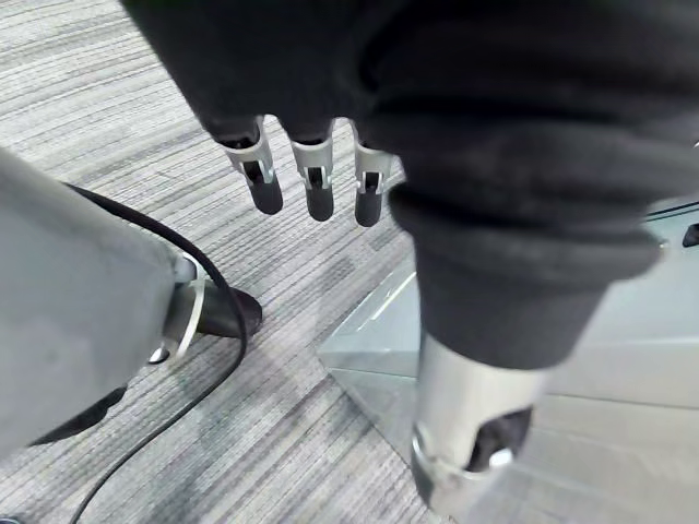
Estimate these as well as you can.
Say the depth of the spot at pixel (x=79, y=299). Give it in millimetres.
Around 122 mm.
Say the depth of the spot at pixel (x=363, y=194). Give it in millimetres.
Around 157 mm.
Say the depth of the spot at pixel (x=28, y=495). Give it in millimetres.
Around 366 mm.
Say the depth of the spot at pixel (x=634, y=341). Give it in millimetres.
Around 121 mm.
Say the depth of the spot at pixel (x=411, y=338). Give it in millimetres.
Around 282 mm.
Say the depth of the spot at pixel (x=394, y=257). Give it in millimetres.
Around 586 mm.
